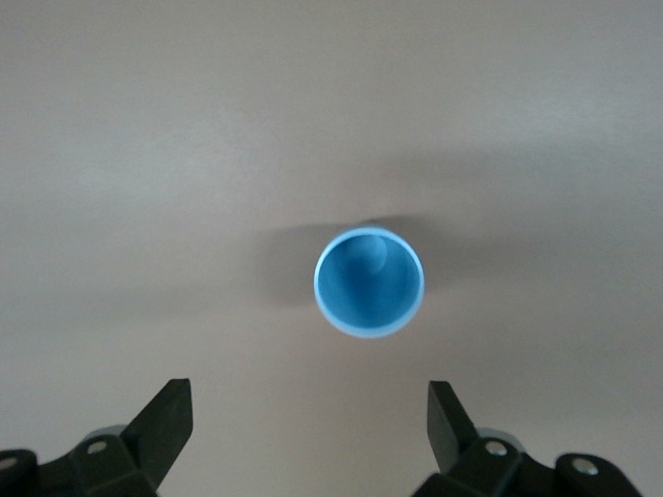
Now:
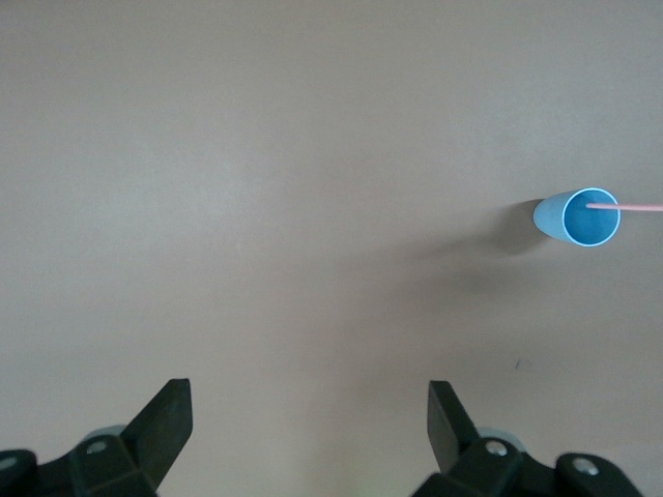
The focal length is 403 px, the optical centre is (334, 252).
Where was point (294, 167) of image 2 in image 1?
[336, 208]
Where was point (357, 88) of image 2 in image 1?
[456, 82]
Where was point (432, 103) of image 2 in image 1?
[579, 117]
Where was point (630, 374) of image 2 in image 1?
out of view
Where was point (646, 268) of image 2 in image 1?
out of view
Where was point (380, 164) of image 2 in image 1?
[478, 213]
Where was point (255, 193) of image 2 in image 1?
[267, 246]
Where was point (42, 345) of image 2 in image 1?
out of view
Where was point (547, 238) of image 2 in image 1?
out of view
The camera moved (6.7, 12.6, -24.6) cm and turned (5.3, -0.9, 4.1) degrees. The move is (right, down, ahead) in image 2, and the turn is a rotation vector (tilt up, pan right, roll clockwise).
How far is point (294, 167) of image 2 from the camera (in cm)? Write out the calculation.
In image 1: (336, 208)
Lens distortion: small
Corrected for the turn = (336, 208) rotated by (-5.3, 0.9, -4.1) degrees = (340, 245)
Disparity in y = 245 - 167 = 78 px
Pixels from centre = 245 - 252 = -7 px
Depth = (focal length * move down - pixels from centre * move ahead) / disparity = (403 * 12.6 - (-7) * (-24.6)) / 78 = (5077.8 - 172.2) / 78 = 4905.6 / 78 = 62.9 cm
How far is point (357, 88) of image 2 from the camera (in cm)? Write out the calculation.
In image 1: (456, 82)
Lens distortion: small
Corrected for the turn = (456, 82) rotated by (-5.3, 0.9, -4.1) degrees = (448, 116)
Disparity in x = 448 - 357 = 91 px
Pixels from centre = 448 - 334 = 114 px
Depth = (focal length * move right - pixels from centre * move ahead) / disparity = (403 * 6.7 - 114 * (-24.6)) / 91 = (2700.1 - (-2804.4)) / 91 = 5504.5 / 91 = 60.5 cm
